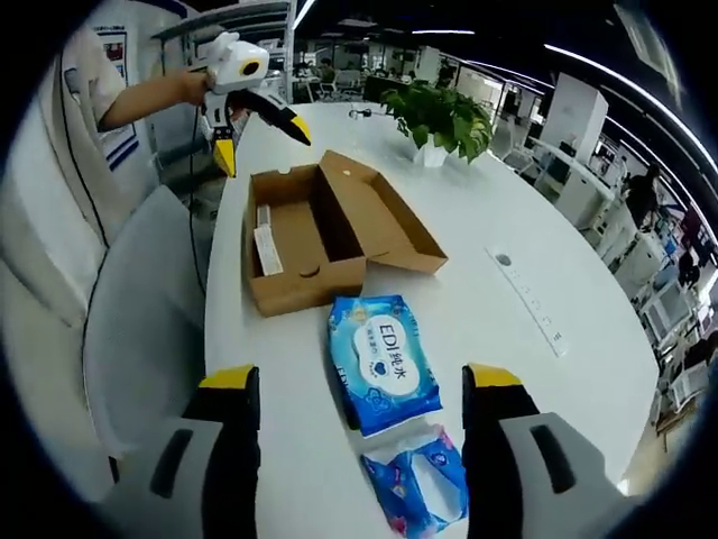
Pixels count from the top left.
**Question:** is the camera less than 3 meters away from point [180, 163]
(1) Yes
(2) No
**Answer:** (1) Yes

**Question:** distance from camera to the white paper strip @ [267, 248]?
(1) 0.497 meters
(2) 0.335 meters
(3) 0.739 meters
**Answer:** (2) 0.335 meters

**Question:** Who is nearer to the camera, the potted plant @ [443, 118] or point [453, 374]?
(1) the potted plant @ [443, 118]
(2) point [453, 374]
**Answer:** (2) point [453, 374]

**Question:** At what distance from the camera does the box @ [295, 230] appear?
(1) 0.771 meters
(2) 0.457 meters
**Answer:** (2) 0.457 meters

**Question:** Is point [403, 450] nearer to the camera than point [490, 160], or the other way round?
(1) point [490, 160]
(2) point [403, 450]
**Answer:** (2) point [403, 450]

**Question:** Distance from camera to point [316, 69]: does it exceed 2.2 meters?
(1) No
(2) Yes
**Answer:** (2) Yes

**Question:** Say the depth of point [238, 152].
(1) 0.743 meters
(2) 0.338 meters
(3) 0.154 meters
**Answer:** (1) 0.743 meters

